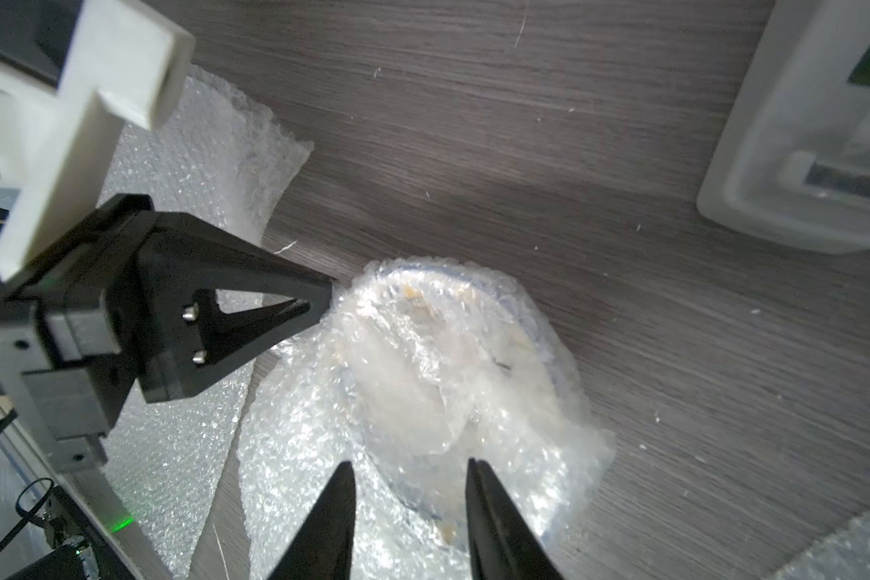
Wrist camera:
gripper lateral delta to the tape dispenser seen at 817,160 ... 12.8 centimetres to the right
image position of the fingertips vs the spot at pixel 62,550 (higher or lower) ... higher
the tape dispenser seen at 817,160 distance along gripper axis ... 5.4 centimetres
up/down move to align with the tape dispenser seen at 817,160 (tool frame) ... 7.1 centimetres up
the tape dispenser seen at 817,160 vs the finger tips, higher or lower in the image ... higher
